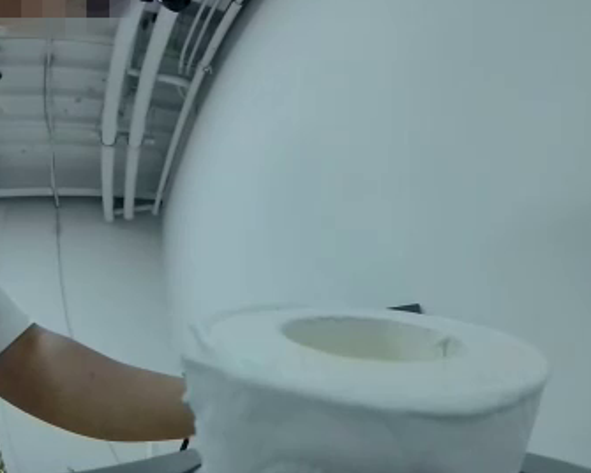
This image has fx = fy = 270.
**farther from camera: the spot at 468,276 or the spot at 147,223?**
the spot at 147,223

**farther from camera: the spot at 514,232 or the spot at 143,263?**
the spot at 143,263

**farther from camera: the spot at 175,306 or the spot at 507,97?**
the spot at 175,306

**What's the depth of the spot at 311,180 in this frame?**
~0.58 meters

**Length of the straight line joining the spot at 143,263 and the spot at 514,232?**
~2.83 meters

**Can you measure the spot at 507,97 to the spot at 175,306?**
~2.21 meters

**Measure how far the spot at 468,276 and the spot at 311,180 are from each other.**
~0.38 meters

